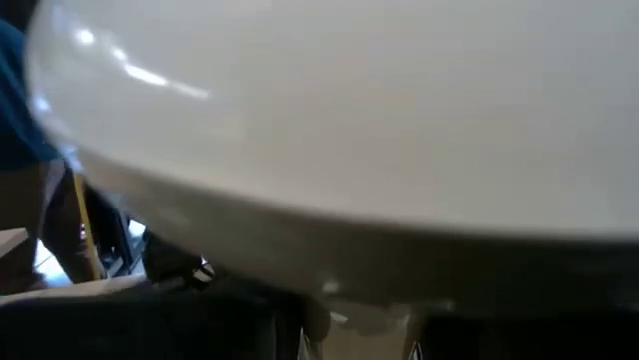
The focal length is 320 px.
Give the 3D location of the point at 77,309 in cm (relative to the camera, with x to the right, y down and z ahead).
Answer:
(-2.8, 1.4, 3.7)

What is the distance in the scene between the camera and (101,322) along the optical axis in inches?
1.45

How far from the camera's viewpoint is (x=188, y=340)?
0.037 metres

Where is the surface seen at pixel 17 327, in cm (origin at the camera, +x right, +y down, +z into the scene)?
(-3.5, 1.7, 3.7)

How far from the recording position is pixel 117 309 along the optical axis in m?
0.037

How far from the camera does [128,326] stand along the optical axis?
0.037 meters

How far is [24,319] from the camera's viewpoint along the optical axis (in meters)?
0.037

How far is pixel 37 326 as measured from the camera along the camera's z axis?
0.037 metres

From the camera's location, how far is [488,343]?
0.054 m

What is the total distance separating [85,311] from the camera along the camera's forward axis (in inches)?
1.44

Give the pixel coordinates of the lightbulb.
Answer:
[339, 121]
